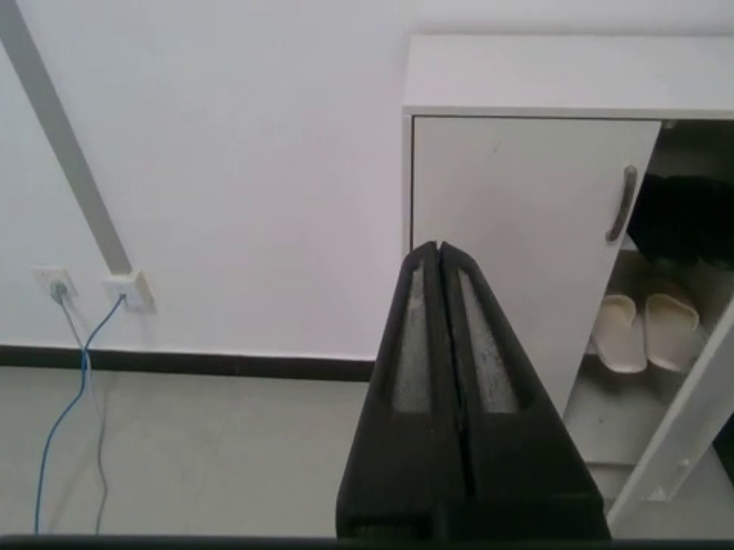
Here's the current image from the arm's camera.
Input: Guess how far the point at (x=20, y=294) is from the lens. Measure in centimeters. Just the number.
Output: 123.2
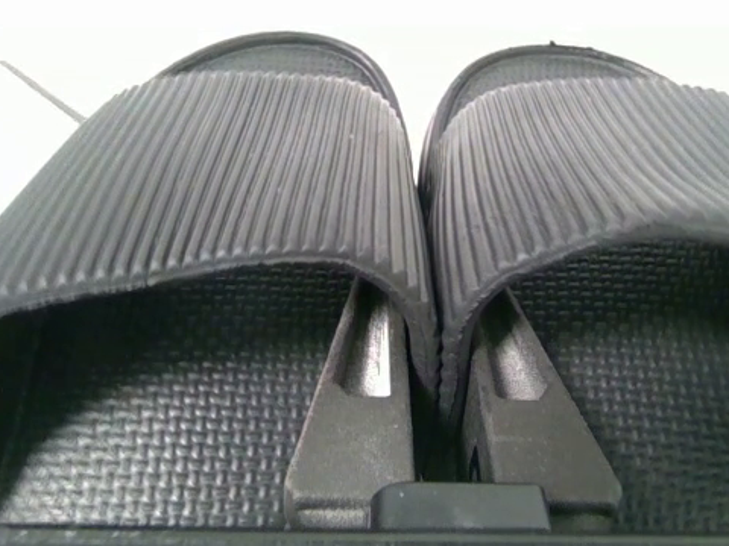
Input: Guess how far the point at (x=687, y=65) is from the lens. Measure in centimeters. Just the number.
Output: 43.8
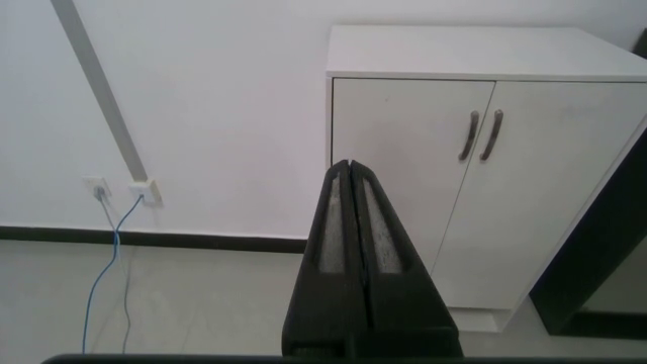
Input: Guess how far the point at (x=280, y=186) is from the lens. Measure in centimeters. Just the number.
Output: 111.2
